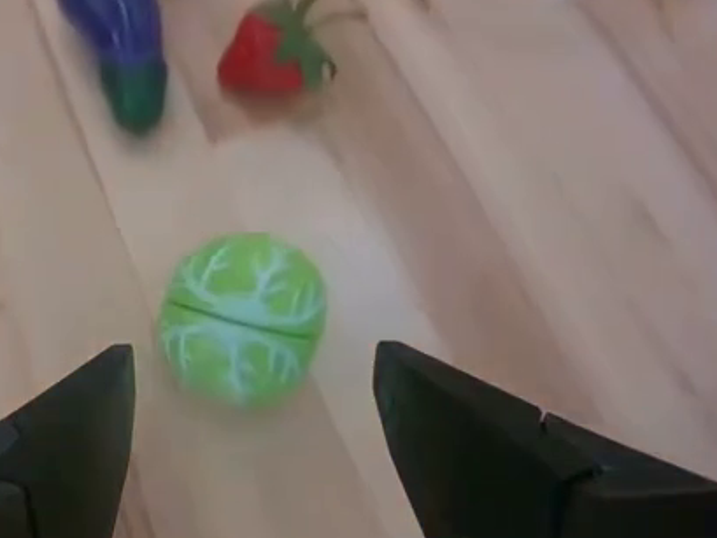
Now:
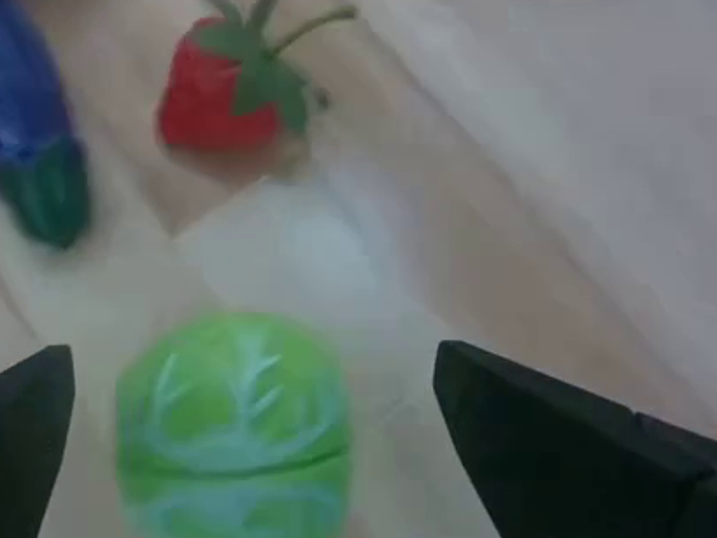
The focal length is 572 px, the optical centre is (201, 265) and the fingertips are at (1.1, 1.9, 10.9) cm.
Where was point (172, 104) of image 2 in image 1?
[232, 54]
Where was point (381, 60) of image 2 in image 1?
[380, 53]
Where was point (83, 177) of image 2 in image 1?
[162, 87]
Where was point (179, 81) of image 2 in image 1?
[241, 36]
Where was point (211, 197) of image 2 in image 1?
[243, 125]
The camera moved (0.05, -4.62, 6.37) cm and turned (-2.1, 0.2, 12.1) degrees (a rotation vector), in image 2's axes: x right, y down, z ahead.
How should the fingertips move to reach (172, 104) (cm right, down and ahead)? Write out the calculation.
In image 1: (232, 54)
Lens distortion: small
Without the rotation = (232, 54) rotated by (2.1, -0.2, -12.1) degrees = (183, 28)
Shift in y = 28 - 104 = -76 px
Pixels from centre = 28 - 265 = -237 px
Depth = (focal length * move down - pixels from centre * move ahead) / shift = (572 * (-4.62) - (-237) * 6.37) / (-76) = (-2642.64 - (-1509.69)) / (-76) = -1132.95 / (-76) = 14.9 cm
Right of the camera = (x - centre x) * depth / focal length = (172 - 201) * 14.9 / 572 = -0.8 cm
Down from the camera = (y - centre y) * depth / focal length = (104 - 265) * 14.9 / 572 = -4.2 cm
From the fingertips = (right, down, depth) - fingertips = (-0.8, -4.2, 14.9) - (1.1, 1.9, 10.9) = (-1.9, -6.1, 4.0) cm
Would the fingertips close on that exact spot? no
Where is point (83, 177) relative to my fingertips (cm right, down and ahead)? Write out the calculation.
In image 1: (162, 87)
Lens distortion: small
Without the rotation = (162, 87) rotated by (2.1, -0.2, -12.1) degrees = (120, 76)
Shift in y = 76 - 177 = -101 px
Pixels from centre = 76 - 265 = -189 px
Depth = (focal length * move down - pixels from centre * move ahead) / shift = (572 * (-4.62) - (-189) * 6.37) / (-101) = (-2642.64 - (-1203.93)) / (-101) = -1438.71 / (-101) = 14.2 cm
Right of the camera = (x - centre x) * depth / focal length = (83 - 201) * 14.2 / 572 = -2.9 cm
Down from the camera = (y - centre y) * depth / focal length = (177 - 265) * 14.2 / 572 = -2.2 cm
From the fingertips = (right, down, depth) - fingertips = (-2.9, -2.2, 14.2) - (1.1, 1.9, 10.9) = (-4.0, -4.1, 3.3) cm
Would the fingertips close on that exact spot? no
